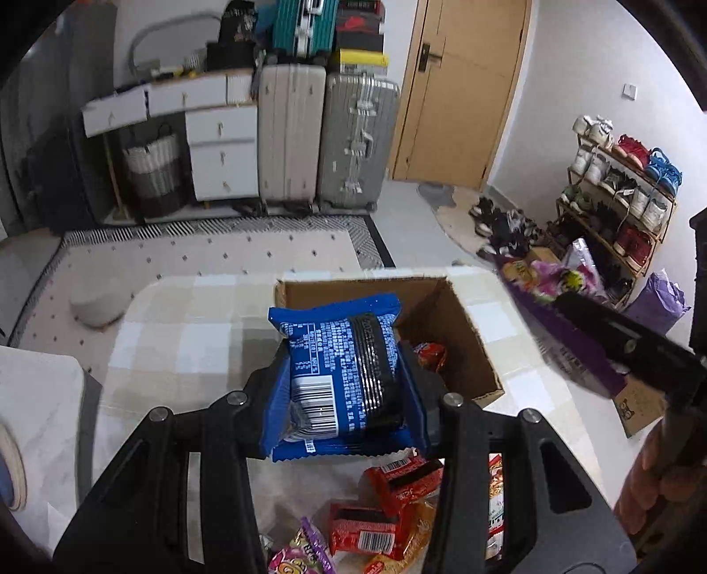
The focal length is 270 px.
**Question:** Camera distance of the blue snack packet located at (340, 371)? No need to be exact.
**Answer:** 11 cm

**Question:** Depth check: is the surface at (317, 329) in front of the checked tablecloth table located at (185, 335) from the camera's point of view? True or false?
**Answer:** true

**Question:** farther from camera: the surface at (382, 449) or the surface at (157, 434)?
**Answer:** the surface at (382, 449)

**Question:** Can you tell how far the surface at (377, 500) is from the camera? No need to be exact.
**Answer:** 25 cm

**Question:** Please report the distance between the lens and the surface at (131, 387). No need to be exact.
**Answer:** 29 cm

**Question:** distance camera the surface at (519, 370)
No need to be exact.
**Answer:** 40 cm

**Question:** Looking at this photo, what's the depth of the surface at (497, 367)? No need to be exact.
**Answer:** 40 cm

